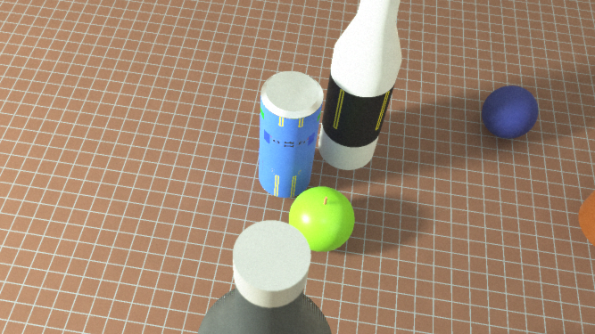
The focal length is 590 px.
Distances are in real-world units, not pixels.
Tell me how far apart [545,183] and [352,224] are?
23.0 centimetres

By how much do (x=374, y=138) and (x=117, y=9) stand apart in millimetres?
374

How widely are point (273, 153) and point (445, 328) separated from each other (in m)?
0.22

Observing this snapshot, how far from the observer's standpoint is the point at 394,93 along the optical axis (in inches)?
26.81

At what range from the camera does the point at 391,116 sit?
661mm

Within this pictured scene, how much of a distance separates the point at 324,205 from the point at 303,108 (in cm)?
9.3

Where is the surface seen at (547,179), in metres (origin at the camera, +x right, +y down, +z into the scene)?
(0.263, 0.013, 0.626)

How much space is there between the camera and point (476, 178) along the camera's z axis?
0.62 metres

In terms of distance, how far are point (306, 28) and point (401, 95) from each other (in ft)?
0.49

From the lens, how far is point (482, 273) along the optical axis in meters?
0.56

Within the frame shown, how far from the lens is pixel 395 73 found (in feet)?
1.68

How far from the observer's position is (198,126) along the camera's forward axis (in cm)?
63.5

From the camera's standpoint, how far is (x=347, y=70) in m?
0.50

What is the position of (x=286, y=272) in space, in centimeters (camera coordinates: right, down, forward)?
(-0.4, 4.0, 22.0)

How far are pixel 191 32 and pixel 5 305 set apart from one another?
14.82 inches

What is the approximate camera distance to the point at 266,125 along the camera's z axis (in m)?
0.51

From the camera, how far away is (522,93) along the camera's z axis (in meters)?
0.62

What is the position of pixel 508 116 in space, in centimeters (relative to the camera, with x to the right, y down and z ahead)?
(21.8, -5.2, 61.2)
